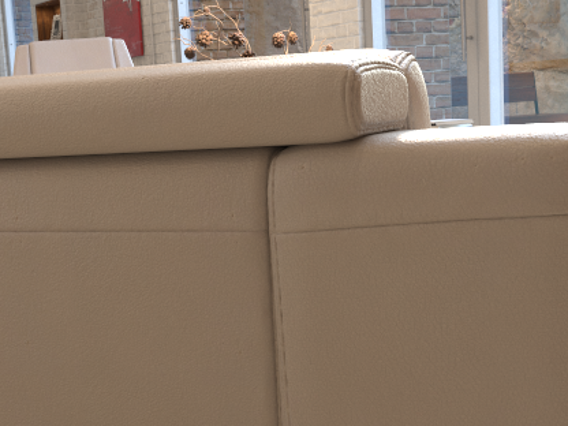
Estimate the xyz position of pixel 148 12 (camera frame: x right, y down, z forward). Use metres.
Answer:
(-1.06, -1.54, 9.44)

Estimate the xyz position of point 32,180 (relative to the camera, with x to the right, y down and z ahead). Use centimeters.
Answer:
(-32, -4, 150)

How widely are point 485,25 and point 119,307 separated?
4.82m

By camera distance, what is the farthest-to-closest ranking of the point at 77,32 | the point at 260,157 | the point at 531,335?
the point at 77,32 > the point at 260,157 > the point at 531,335

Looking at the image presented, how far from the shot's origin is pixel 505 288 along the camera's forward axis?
128 cm

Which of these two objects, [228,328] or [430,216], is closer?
[430,216]

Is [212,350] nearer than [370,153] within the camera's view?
No

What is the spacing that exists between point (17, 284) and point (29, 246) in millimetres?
55

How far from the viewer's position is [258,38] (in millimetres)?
8144

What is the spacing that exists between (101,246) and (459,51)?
5056 mm

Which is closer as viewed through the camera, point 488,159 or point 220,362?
point 488,159

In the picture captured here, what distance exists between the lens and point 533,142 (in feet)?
4.18

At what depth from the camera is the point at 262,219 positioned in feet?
4.56

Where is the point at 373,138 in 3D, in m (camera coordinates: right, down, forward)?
(0.10, -0.08, 1.36)

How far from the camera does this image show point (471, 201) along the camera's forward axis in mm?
1283

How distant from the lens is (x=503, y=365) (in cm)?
129

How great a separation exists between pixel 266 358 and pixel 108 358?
0.69ft

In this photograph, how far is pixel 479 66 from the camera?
608 centimetres

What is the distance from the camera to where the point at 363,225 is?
1.32 metres

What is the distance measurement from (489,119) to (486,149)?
4839 mm

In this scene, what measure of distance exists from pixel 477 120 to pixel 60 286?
4.84 metres

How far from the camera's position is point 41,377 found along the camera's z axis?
1512mm

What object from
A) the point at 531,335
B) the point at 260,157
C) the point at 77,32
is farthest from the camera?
the point at 77,32
